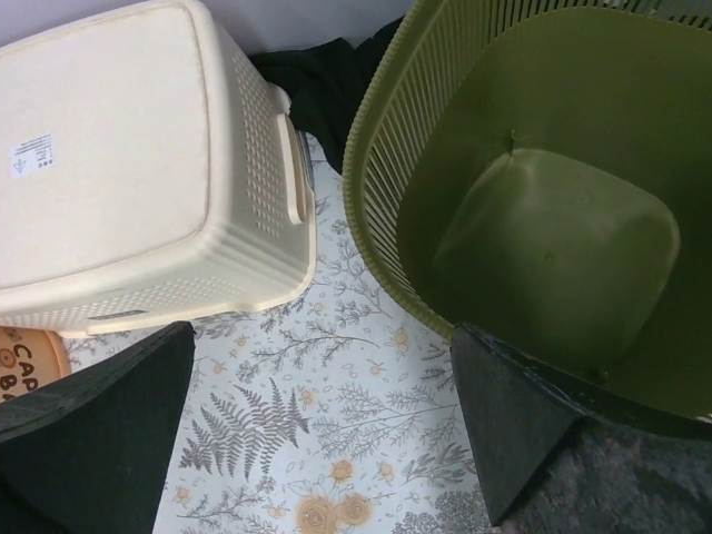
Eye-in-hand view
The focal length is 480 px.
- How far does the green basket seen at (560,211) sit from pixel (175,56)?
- 38.1cm
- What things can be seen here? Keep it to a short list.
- Green basket, cream basket, dark cloth, orange-brown lettered item, patterned surface, gripper fingers.
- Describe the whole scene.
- A large, empty olive green basket stands on the right, and a cream plastic basket with its flat, stickered side facing up is on the left. They are on a pale surface printed with ferns, leaves and flowers, with dark cloth between them at the back. Two dark gripper fingers reach in from the bottom, and part of an orange-brown item with dark lettering shows at the left edge.
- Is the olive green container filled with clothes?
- No, the green container is empty.
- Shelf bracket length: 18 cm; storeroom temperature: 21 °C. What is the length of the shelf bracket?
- The shelf bracket is 18 cm long.
